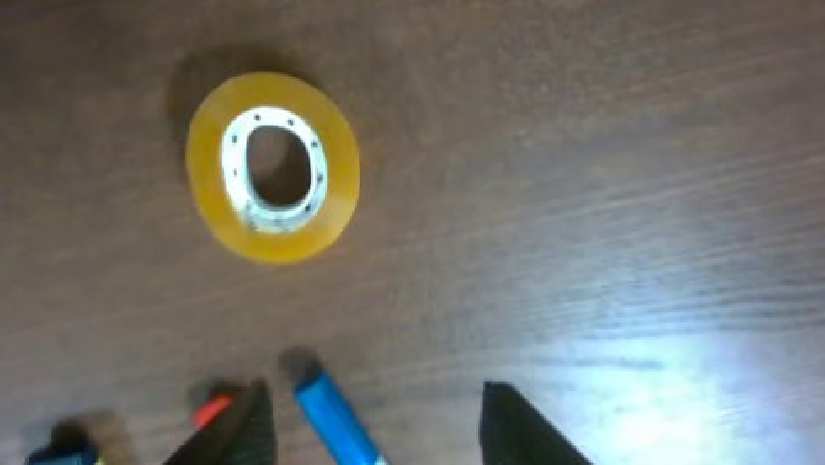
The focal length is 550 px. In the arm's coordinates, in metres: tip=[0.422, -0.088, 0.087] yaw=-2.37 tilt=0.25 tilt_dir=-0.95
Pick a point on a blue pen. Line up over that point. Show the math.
Blue pen: pixel (361, 462)
Going straight down, the gripper lands at: (371, 258)
Gap right in the picture ≈ -0.003 m
Gap up in the picture ≈ -0.071 m
Picture right, in the arm's axes = (cos(yaw), sin(yaw)) = (cos(-2.37), sin(-2.37)) = (-0.717, -0.697)
Picture up, in the arm's axes = (-sin(yaw), cos(yaw)) = (0.697, -0.717)
Move = gap right × picture right + gap up × picture up = -0.003 × (-0.717, -0.697) + (-0.071) × (0.697, -0.717) = (-0.047, 0.053) m
Target = tip + move = (0.422, -0.088) + (-0.047, 0.053) = (0.375, -0.035) m
Distance to move = √((-0.047)² + 0.053²) = 0.071 m
Lined up before moving (within 0.02 m)? 0.071 ≥ 0.02, so no
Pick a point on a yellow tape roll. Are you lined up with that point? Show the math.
Yellow tape roll: pixel (275, 233)
Going straight down, the gripper lands at: (371, 258)
Gap right in the picture ≈ -0.029 m
Gap up in the picture ≈ 0.013 m
Picture right, in the arm's axes = (cos(yaw), sin(yaw)) = (cos(-2.37), sin(-2.37)) = (-0.717, -0.697)
Picture up, in the arm's axes = (-sin(yaw), cos(yaw)) = (0.697, -0.717)
Move = gap right × picture right + gap up × picture up = -0.029 × (-0.717, -0.697) + 0.013 × (0.697, -0.717) = (0.030, 0.011) m
Target = tip + move = (0.422, -0.088) + (0.030, 0.011) = (0.452, -0.077) m
Distance to move = √(0.030² + 0.011²) = 0.032 m
Lined up (within 0.02 m)? 0.032 ≥ 0.02, so no
